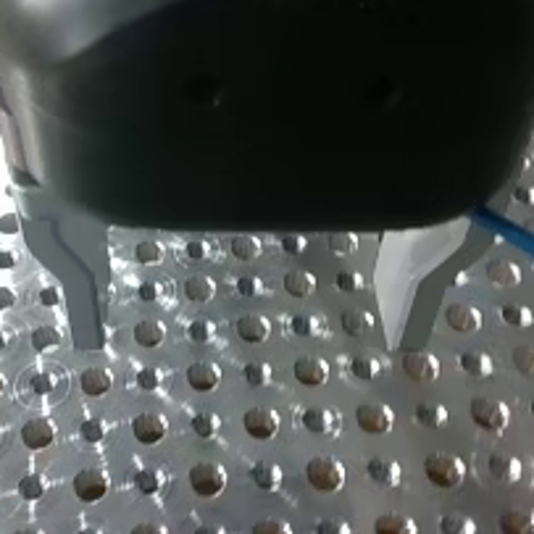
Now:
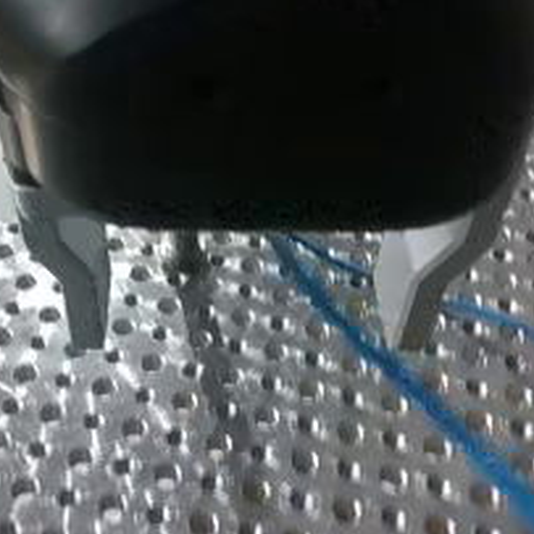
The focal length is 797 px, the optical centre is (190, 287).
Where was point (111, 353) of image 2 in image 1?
hidden
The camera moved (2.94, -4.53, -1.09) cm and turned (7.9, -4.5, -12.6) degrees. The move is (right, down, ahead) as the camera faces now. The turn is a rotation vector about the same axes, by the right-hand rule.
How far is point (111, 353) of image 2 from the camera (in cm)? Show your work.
In image 1: hidden, so can't triangulate
Depth ≈ 28.9 cm
